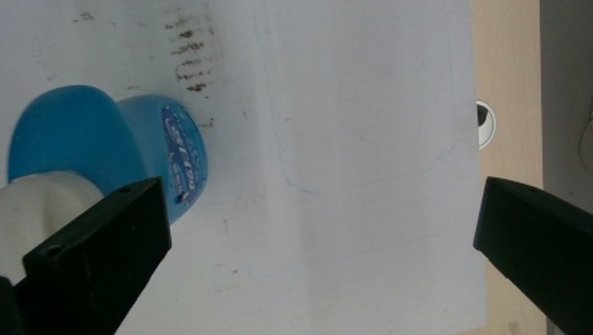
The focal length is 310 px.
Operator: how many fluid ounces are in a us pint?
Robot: there are 16 us fluid ounces in a us pint.
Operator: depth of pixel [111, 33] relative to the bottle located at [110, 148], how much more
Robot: 0.136 m, approximately.
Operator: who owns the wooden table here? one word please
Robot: unknown
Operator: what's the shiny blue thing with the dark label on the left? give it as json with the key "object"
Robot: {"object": "bottle"}
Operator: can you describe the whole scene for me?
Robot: a blue plastic bottle with a whitish top sits at the left on a scuffed white surface with some brown marks on it. two black gripper fingers reach in from the sides, and a strip of light wood runs down the right.
